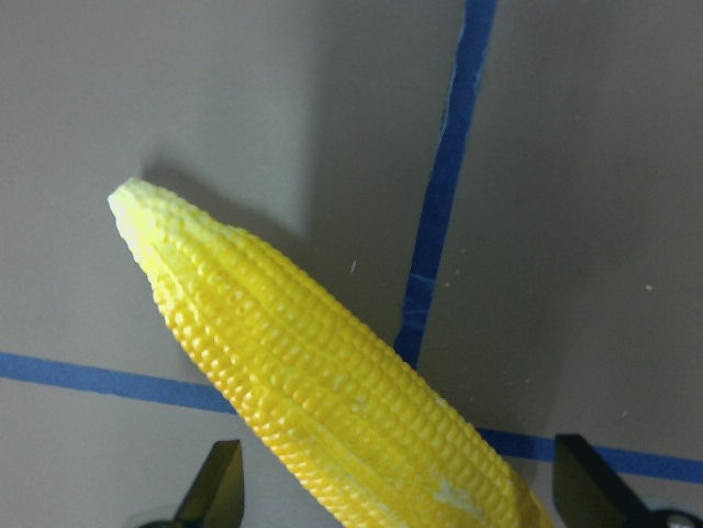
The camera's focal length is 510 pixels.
Judging from the image, how far is the surface at (x=212, y=411) from the surface at (x=510, y=321)? Answer in mm.

118 mm

Camera distance of the surface at (x=532, y=57)? Answer in mm.

170 mm

Does the surface at (x=256, y=406) appear deeper in the image than the surface at (x=212, y=411)? True or false?

false

How much distance separates the camera from the surface at (x=147, y=180)? Answer in mm.

176 mm

